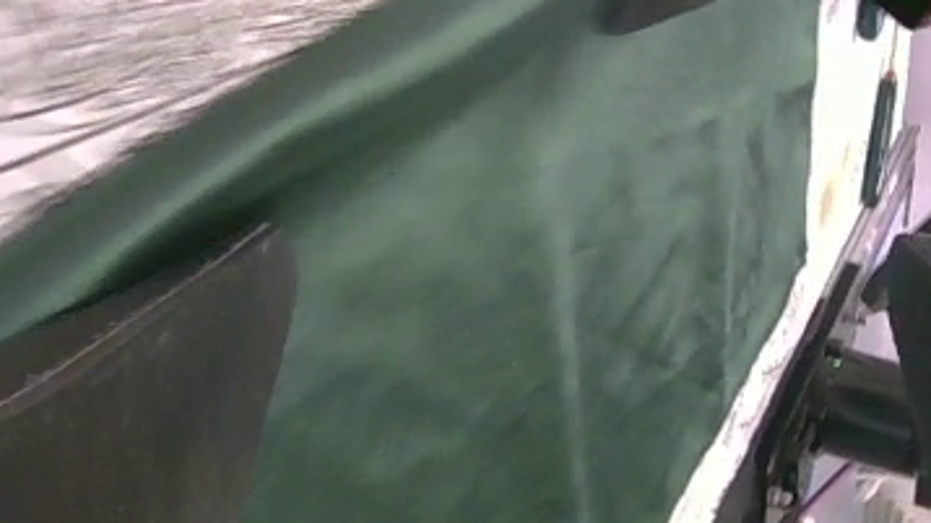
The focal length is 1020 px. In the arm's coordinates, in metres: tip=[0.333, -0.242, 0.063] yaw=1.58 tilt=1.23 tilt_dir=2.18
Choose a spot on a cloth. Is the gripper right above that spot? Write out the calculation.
Cloth: at (516, 279)
Going straight down, the gripper lands at: (335, 203)
Error right in the picture ≈ 0.059 m
Error up in the picture ≈ -0.040 m
Picture right, in the arm's axes = (cos(yaw), sin(yaw)) = (cos(1.58), sin(1.58)) = (-0.009, 1.000)
Picture up, in the arm's axes = (-sin(yaw), cos(yaw)) = (-1.000, -0.009)
Move = error right × picture right + error up × picture up = 0.059 × (-0.009, 1.000) + (-0.040) × (-1.000, -0.009) = (0.039, 0.059) m
Goal = tip + move = (0.333, -0.242) + (0.039, 0.059) = (0.372, -0.183) m
Distance to move = √(0.039² + 0.059²) = 0.071 m
Lined up (within 0.02 m)? 0.071 ≥ 0.02, so no
